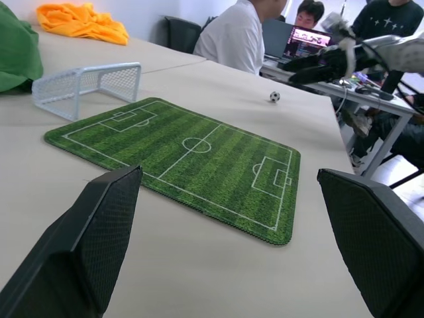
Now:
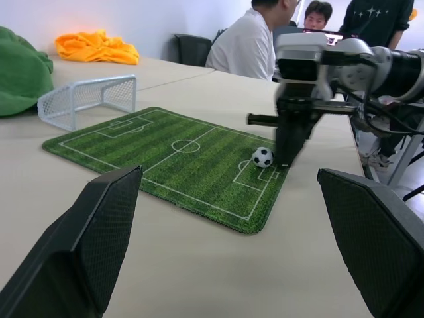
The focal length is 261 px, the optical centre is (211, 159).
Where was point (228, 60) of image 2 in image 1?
[217, 49]
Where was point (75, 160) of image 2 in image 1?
[86, 157]
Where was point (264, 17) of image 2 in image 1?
[255, 8]
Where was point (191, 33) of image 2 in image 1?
[182, 17]
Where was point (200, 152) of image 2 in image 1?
[212, 152]
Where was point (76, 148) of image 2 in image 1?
[83, 143]
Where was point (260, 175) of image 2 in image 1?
[275, 181]
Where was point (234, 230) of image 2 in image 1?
[264, 241]
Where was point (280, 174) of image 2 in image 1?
[293, 180]
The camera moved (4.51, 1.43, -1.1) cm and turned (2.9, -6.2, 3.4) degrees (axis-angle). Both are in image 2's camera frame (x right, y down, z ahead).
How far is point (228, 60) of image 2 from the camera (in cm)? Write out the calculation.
In image 1: (217, 49)
Lens distortion: small
With the camera's turn undone = (217, 49) rotated by (-2.9, 6.2, -3.4) degrees = (239, 63)
Shift in x = 239 - 228 = 11 px
Pixels from centre = 239 - 211 = 28 px
Depth = (focal length × move right - pixels from centre × move ahead) / shift = (261 × 4.51 - 28 × (-1.1)) / 11 = (1177.11 - (-30.8)) / 11 = 1207.91 / 11 = 109.8 cm
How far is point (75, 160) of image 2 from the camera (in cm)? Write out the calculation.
In image 1: (86, 157)
Lens distortion: small
With the camera's turn undone = (86, 157) rotated by (-2.9, 6.2, -3.4) degrees = (119, 176)
Shift in x = 119 - 75 = 44 px
Pixels from centre = 119 - 211 = -92 px
Depth = (focal length × move right - pixels from centre × move ahead) / shift = (261 × 4.51 - (-92) × (-1.1)) / 44 = (1177.11 - 101.2) / 44 = 1075.91 / 44 = 24.5 cm
